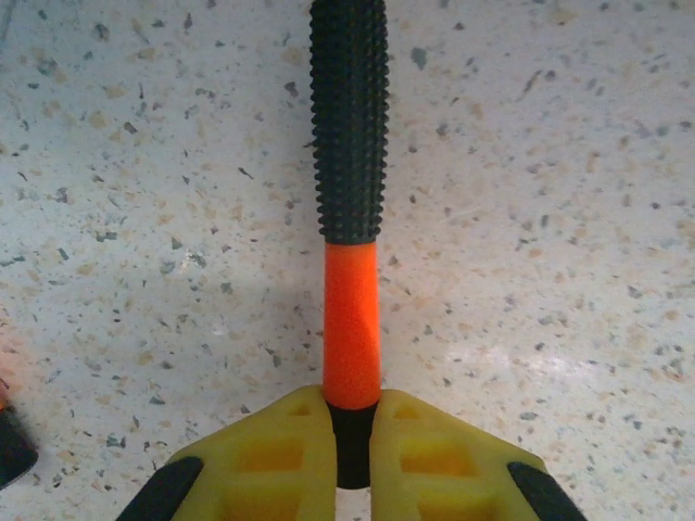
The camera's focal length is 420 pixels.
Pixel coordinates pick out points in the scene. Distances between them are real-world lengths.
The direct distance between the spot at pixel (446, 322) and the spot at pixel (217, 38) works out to 82 mm.
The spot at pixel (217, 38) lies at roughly 88 mm from the camera.
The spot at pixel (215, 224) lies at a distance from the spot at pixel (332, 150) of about 40 mm.
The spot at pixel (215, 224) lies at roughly 97 mm from the camera.
